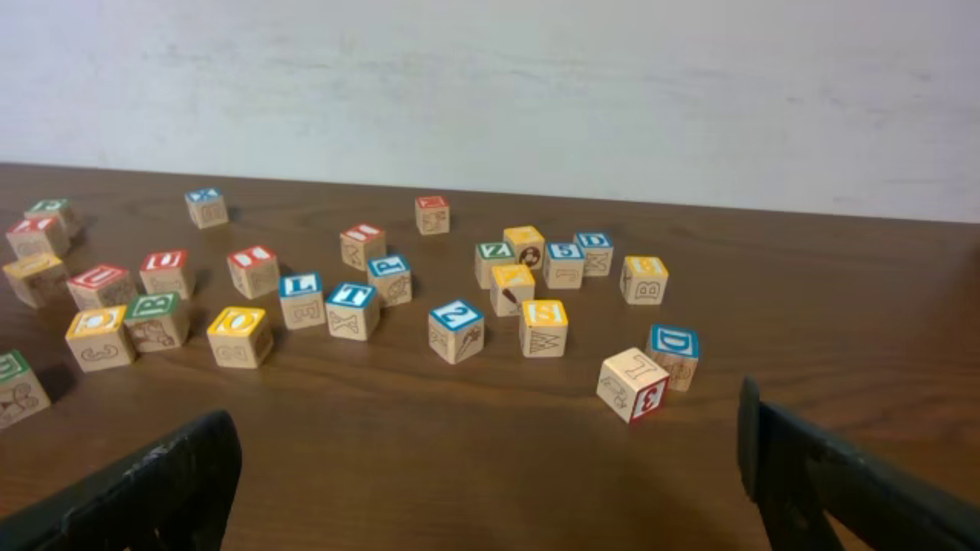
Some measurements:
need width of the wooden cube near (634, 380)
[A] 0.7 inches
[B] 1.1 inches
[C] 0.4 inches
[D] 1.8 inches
D
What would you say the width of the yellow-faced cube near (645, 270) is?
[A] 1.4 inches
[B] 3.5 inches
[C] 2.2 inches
A
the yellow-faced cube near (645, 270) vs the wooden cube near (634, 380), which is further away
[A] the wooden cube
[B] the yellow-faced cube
B
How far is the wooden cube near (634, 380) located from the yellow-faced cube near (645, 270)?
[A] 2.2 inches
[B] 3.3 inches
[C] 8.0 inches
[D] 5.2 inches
D
